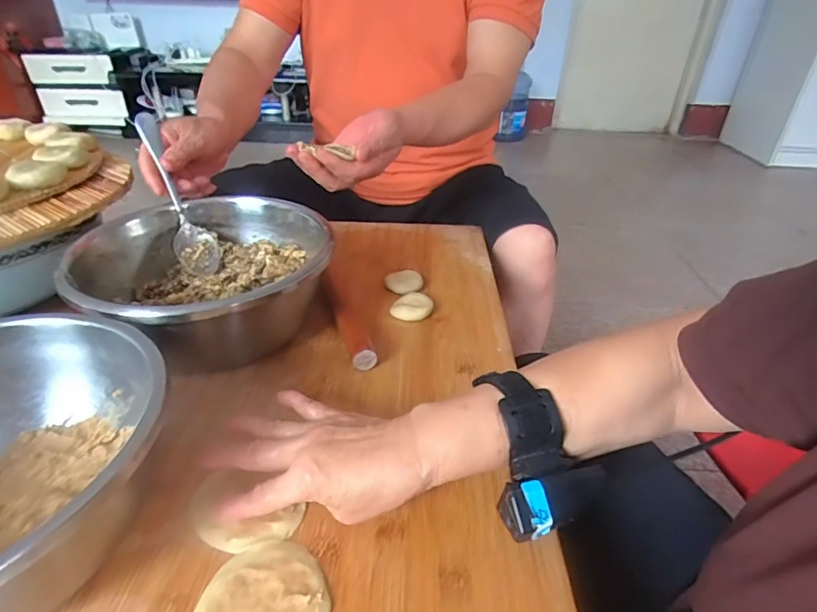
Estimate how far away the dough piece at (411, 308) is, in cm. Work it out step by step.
Opposite edges: (390, 307), (433, 307)
Physical size across the line of sight ≈ 5.0 cm
Apparent size = 433 − 390 = 43 px
Focal length ≈ 480 px
Depth = focal length × physical size ÷ apparent size = 480 × 5.0 ÷ 43 = 55.8 cm
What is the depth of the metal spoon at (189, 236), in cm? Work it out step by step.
Opposite edges: (149, 112), (201, 277)
Physical size across the line of sight ≈ 20.1 cm
Apparent size = √((201 − 149)² + (277 − 112)²) = 173 px
Depth = focal length × physical size ÷ apparent size = 480 × 20.1 ÷ 173 = 55.8 cm
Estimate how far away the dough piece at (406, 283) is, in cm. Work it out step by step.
Opposite edges: (385, 286), (423, 277)
Physical size across the line of sight ≈ 4.9 cm
Apparent size = √((423 − 385)² + (286 − 277)²) = 39 px
Depth = focal length × physical size ÷ apparent size = 480 × 4.9 ÷ 39 = 60.3 cm
